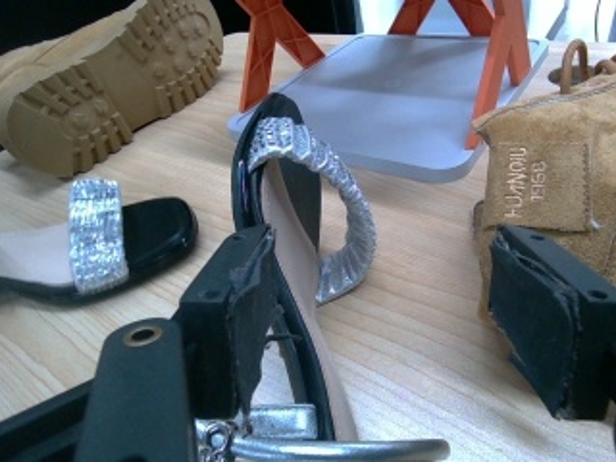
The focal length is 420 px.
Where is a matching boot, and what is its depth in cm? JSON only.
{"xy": [72, 91], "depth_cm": 38.3}
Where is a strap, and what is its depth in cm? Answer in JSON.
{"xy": [283, 139], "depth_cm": 18.5}
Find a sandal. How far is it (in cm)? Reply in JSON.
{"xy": [83, 256], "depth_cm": 25.6}
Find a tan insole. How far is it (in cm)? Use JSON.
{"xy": [295, 253], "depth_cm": 20.9}
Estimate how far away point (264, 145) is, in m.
0.18
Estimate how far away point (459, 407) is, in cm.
18.0
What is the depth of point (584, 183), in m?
0.15
